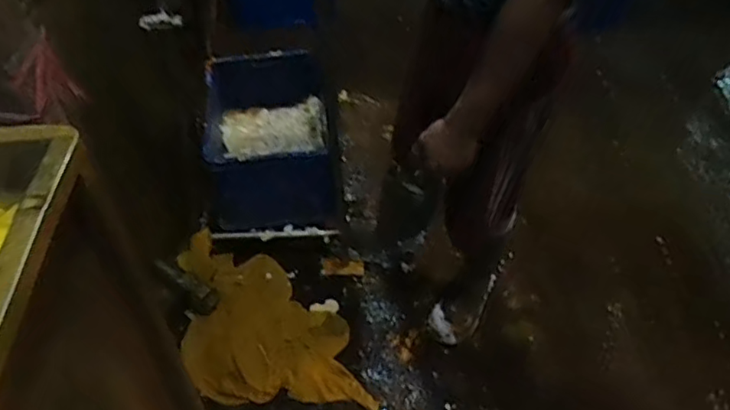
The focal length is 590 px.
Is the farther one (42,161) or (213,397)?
(213,397)

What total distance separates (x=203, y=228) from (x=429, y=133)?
840 mm

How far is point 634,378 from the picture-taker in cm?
159.8

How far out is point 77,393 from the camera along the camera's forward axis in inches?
29.16

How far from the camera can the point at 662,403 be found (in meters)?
1.594

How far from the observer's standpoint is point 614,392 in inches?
62.56

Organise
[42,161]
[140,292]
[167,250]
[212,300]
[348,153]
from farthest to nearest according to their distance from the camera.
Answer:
[348,153] > [167,250] > [212,300] > [140,292] > [42,161]

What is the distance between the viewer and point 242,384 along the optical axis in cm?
144.5

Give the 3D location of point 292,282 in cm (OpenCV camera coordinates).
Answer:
(-21.3, 22.8, 173.0)

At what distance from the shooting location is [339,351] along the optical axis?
153.3cm

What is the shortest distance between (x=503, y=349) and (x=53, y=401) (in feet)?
3.899

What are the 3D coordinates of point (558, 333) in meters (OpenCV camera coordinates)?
(0.531, 0.353, 1.610)

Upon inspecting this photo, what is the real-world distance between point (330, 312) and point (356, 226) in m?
0.378

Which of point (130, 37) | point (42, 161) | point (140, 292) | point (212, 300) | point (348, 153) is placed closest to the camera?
point (42, 161)

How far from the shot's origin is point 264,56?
173.6 cm

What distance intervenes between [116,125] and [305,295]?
0.704 meters

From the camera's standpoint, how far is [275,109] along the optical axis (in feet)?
6.091

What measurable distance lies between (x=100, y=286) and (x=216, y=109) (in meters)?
1.050

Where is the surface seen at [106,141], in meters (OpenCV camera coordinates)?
(-0.679, -0.168, 1.546)

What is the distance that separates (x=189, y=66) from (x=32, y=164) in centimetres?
96.2

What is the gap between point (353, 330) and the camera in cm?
157.7

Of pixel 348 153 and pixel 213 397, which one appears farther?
pixel 348 153
